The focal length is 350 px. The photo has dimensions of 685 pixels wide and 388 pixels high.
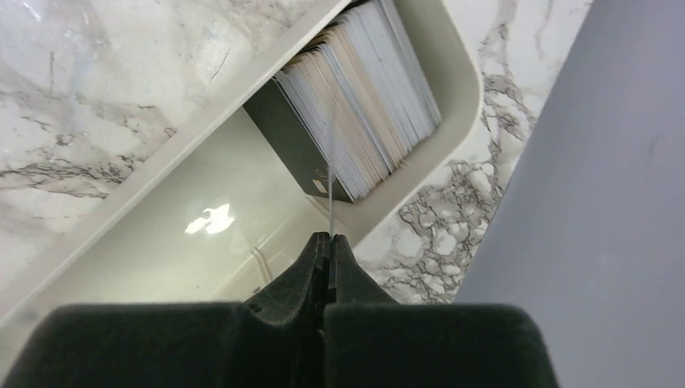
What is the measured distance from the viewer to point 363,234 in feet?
0.641

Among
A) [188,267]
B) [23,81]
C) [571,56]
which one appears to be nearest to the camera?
[23,81]

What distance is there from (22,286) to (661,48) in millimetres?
491

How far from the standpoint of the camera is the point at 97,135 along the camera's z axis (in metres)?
0.193

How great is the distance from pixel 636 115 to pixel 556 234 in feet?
0.394

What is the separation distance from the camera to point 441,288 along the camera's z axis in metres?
0.349

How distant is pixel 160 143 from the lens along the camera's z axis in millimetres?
208

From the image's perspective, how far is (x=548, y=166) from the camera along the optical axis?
1.131ft

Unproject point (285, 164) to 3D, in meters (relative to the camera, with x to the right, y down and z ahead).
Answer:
(-0.040, -0.022, 0.240)

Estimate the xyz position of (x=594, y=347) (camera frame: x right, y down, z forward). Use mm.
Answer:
(201, 122, 279)

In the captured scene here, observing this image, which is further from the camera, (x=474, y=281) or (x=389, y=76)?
(x=474, y=281)

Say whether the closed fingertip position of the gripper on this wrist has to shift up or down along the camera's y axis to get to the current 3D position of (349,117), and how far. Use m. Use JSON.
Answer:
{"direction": "up", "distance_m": 0.061}

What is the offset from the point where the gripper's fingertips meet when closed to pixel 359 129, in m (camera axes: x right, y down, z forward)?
(0.013, -0.056, 0.046)

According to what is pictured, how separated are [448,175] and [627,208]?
0.475ft

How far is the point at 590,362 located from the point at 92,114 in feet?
1.284

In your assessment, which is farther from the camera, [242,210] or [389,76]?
[242,210]

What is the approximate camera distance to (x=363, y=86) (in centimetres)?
18.9

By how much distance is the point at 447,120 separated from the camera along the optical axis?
213mm

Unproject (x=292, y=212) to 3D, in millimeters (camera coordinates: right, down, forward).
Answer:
(-38, 12, 256)

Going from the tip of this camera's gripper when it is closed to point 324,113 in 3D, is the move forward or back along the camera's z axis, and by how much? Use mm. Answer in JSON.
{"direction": "forward", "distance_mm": 34}

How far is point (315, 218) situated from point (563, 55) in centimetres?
27.2

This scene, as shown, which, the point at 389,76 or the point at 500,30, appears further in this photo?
the point at 500,30

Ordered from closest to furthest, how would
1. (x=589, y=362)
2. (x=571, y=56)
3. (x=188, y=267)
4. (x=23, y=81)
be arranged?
(x=23, y=81), (x=188, y=267), (x=589, y=362), (x=571, y=56)

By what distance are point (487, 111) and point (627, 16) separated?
0.530ft

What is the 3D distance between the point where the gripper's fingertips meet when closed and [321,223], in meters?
0.104

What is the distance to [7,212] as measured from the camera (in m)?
0.187

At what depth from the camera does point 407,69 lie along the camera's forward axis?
19.6cm
